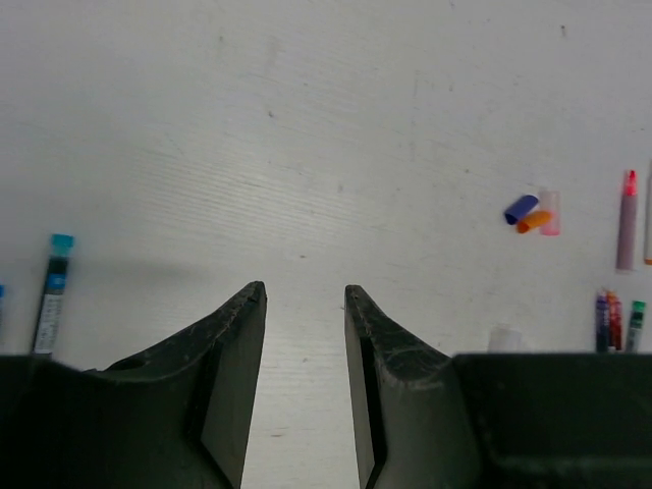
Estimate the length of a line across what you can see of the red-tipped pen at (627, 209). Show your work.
Actual size ≈ 10.1 cm
Endpoints: (623, 270), (631, 171)
Size in the image = sqrt((631 - 623)^2 + (270 - 171)^2) = 99 px
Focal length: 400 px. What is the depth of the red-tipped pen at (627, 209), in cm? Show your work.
Depth = focal length * actual size / size in the image = 400 * 10.1 / 99 = 40.8 cm
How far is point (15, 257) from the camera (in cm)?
19.5
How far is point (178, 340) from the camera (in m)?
0.09
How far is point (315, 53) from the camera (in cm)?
24.9
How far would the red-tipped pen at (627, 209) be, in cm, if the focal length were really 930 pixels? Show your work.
Depth = focal length * actual size / size in the image = 930 * 10.1 / 99 = 94.9 cm
